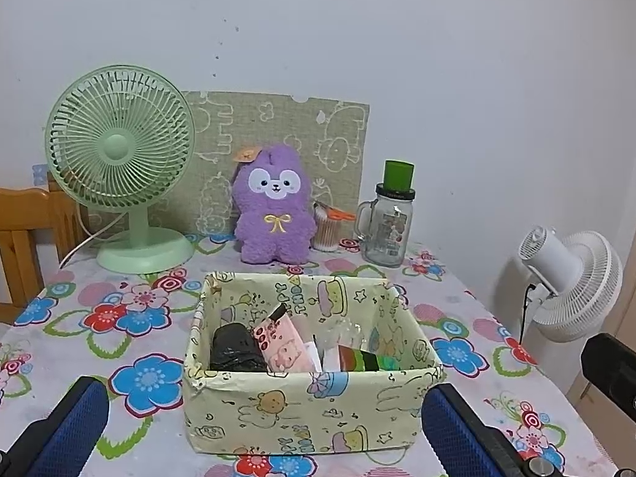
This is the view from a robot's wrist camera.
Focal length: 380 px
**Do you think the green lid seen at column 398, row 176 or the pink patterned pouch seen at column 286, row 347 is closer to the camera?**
pink patterned pouch

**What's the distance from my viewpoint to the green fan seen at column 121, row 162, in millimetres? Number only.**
470

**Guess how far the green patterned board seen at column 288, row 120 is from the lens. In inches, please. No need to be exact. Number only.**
27

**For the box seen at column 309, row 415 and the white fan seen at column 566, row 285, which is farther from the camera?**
white fan

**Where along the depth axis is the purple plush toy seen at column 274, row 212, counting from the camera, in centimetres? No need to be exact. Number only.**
63

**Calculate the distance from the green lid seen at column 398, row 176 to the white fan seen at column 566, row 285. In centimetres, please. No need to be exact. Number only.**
51

